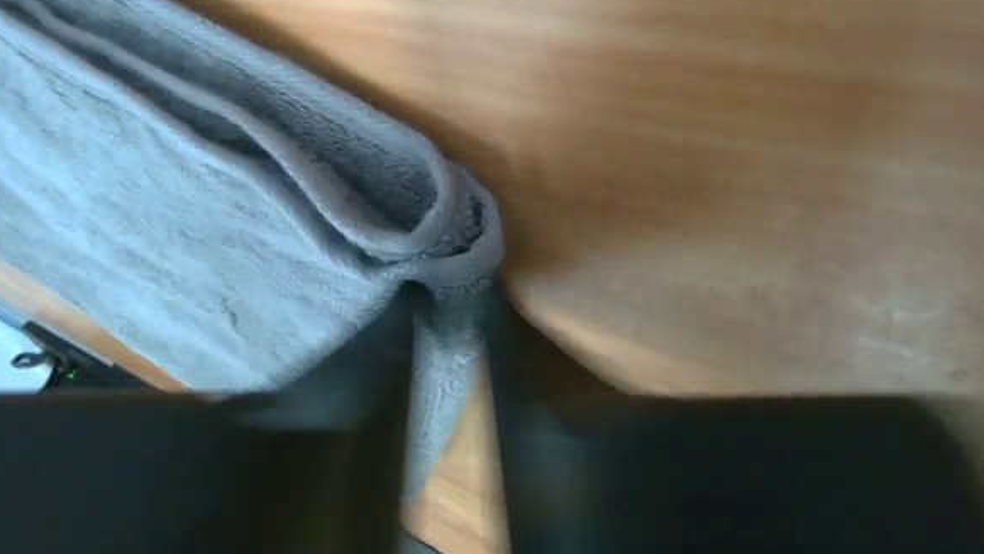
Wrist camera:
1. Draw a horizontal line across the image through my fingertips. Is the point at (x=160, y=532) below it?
Yes
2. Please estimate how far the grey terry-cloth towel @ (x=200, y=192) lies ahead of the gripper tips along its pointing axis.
1.8 centimetres
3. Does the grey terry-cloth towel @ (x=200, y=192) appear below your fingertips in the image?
No
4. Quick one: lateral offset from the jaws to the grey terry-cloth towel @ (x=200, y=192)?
Left by 5.9 centimetres
